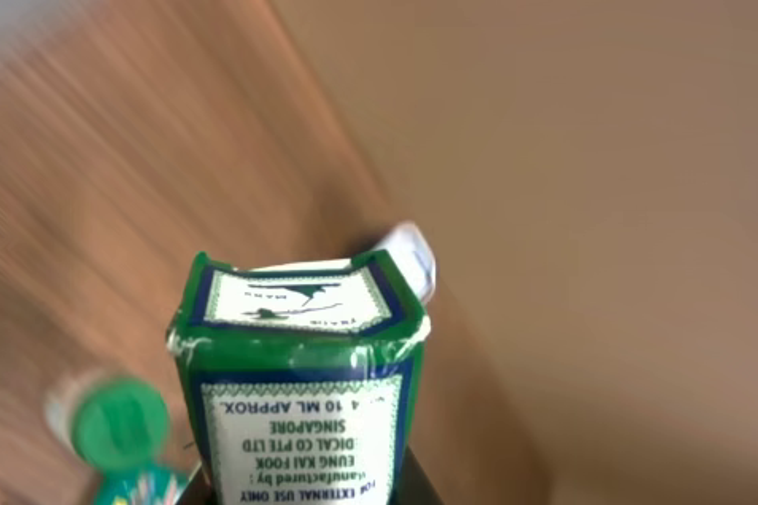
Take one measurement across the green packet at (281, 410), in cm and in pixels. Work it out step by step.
Real span ≈ 2.8 cm
Opposite edges: (189, 412), (411, 408)
Span in pixels = √((411 - 189)² + (412 - 408)²) = 222 px
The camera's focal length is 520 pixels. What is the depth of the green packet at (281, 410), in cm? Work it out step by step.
Depth = focal length × real span / span in pixels = 520 × 2.8 / 222 = 6.6 cm
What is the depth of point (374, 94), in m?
0.564
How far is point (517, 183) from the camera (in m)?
0.552
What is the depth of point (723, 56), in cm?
36.8
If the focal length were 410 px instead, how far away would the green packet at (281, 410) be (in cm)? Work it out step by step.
Depth = focal length × real span / span in pixels = 410 × 2.8 / 222 = 5.2 cm
